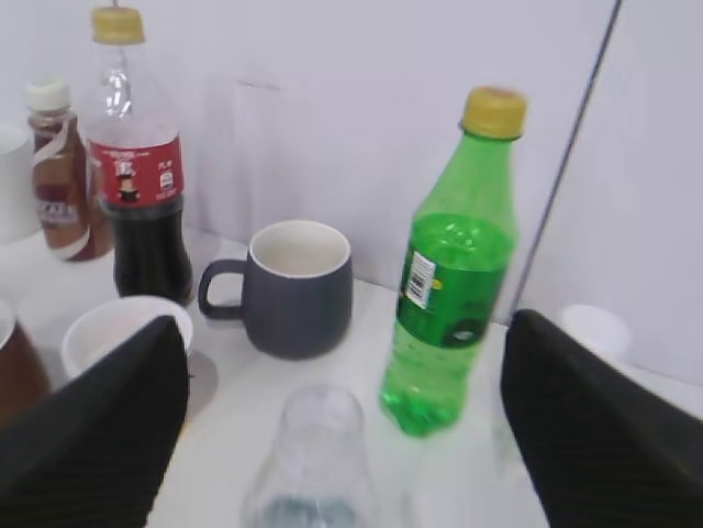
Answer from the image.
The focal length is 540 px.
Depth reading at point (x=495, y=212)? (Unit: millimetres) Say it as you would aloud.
two hundred eighty-six millimetres

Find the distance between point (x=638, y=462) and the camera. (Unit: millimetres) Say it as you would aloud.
seventy-one millimetres

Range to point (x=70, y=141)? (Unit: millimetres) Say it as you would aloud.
four hundred thirty-three millimetres

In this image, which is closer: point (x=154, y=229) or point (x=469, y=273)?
point (x=469, y=273)

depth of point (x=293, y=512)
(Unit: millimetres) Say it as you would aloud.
three hundred four millimetres

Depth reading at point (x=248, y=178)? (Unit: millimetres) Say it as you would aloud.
five hundred twenty-two millimetres

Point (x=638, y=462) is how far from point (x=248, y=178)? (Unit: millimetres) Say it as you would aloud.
four hundred eighty-one millimetres

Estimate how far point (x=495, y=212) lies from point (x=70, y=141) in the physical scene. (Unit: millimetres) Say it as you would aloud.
three hundred forty-one millimetres

